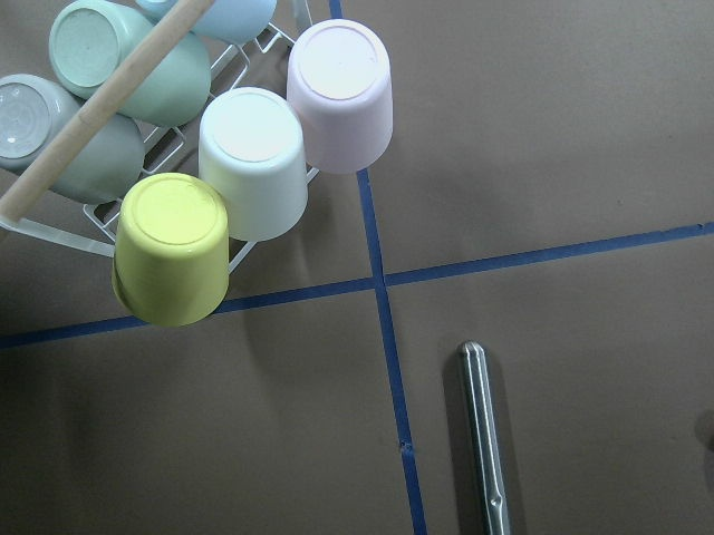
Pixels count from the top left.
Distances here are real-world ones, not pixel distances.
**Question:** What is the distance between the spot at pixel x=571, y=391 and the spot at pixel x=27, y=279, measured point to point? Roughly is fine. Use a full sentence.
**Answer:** From the spot at pixel x=571, y=391 to the spot at pixel x=27, y=279 it is 18in.

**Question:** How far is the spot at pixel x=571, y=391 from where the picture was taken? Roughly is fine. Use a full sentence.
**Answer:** The spot at pixel x=571, y=391 appears at a camera distance of 16in.

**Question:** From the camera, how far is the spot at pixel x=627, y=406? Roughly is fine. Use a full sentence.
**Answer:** The spot at pixel x=627, y=406 sits 16in from the camera.

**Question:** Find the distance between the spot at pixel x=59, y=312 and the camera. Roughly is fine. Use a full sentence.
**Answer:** As far as I can tell, the spot at pixel x=59, y=312 is 17in from the camera.

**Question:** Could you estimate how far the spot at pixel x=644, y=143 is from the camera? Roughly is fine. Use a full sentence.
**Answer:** The estimated depth of the spot at pixel x=644, y=143 from the camera is 17in.

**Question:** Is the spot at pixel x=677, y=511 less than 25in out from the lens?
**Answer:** yes

